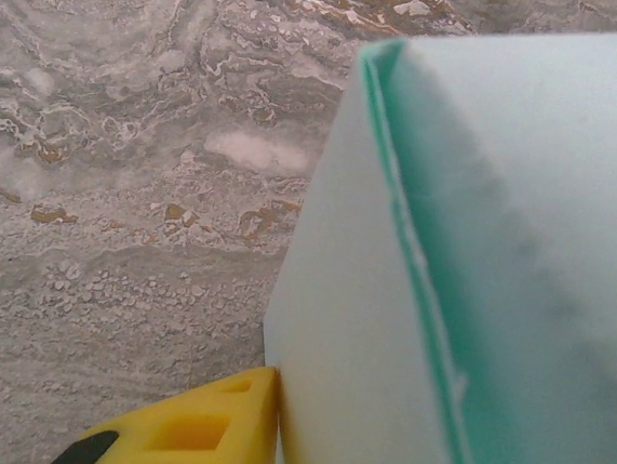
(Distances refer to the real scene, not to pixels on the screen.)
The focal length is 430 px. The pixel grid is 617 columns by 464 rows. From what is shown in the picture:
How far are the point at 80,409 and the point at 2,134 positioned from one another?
0.270ft

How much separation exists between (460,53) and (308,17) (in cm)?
12.0

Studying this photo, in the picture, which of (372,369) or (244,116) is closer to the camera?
(372,369)

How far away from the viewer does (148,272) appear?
4.80 inches

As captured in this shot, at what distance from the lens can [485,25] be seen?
18.3 centimetres

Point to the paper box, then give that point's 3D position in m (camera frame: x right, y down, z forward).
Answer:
[344,328], at (0.005, 0.015, 0.064)

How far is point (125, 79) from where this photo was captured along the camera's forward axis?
0.139m

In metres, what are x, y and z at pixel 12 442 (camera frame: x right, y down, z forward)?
(-0.072, 0.051, 0.103)

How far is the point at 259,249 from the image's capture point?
0.131m

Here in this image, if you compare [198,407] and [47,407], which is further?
[47,407]

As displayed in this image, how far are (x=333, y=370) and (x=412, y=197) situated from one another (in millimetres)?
32

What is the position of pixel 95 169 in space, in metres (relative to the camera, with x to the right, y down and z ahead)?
(-0.064, -0.019, 0.128)

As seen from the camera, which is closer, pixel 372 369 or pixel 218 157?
pixel 372 369

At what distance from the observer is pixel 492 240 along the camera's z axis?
50 millimetres

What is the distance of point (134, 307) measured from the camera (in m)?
0.118

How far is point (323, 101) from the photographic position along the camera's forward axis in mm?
153

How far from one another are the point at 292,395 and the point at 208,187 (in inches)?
2.80

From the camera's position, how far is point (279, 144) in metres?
0.143
